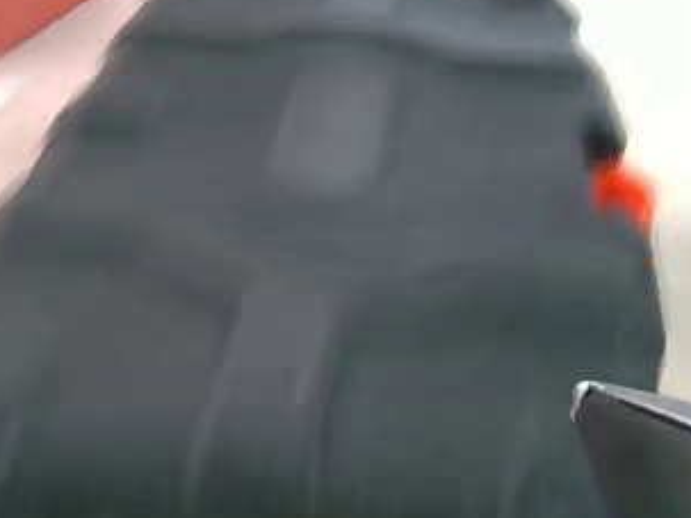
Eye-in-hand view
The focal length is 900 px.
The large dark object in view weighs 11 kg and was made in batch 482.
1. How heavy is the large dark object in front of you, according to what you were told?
11 kg
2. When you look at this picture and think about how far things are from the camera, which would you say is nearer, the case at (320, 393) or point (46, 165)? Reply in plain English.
The case at (320, 393).
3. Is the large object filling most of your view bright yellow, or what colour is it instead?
Grey
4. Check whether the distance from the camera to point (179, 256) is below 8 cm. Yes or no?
No
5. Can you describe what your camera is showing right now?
A blurry close-up of a large dark grey object with raised and recessed areas fills most of the view, with a small bright orange-red part on its right edge and a dark gripper tip at the lower right.
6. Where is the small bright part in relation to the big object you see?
It is on the right edge of the big object.
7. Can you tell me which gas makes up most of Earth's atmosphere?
Nitrogen
